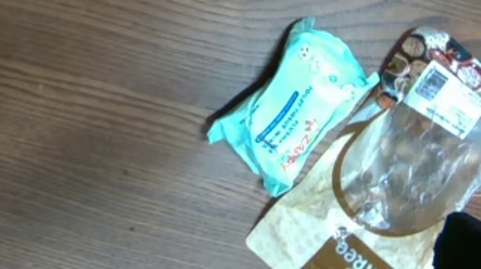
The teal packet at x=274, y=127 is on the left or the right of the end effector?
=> From what I can see, right.
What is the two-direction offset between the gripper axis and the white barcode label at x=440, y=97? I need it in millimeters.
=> You'd move 174 millimeters right and 109 millimeters down.
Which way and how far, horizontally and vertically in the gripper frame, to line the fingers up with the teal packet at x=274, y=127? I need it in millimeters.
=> It's 50 millimeters right and 126 millimeters down in the gripper's frame.
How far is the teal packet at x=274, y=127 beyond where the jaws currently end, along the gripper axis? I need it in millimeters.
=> Looks like 227 millimeters.
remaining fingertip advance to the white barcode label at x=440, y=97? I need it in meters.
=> About 0.24 meters.
